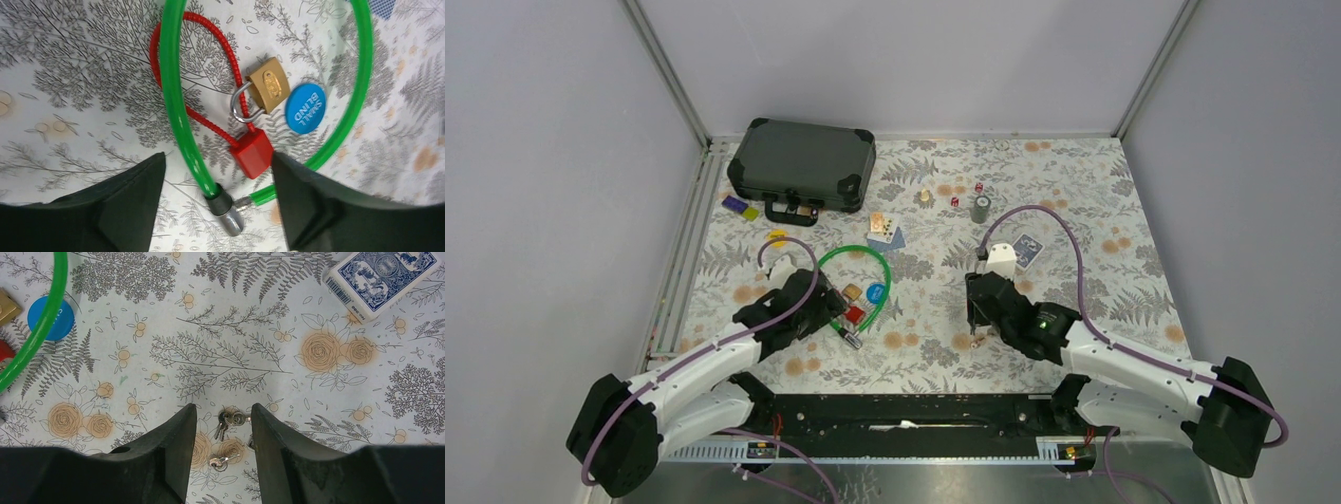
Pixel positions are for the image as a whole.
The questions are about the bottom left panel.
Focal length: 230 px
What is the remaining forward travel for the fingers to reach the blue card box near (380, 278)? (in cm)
13.8

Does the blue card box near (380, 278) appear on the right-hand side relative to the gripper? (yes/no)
yes

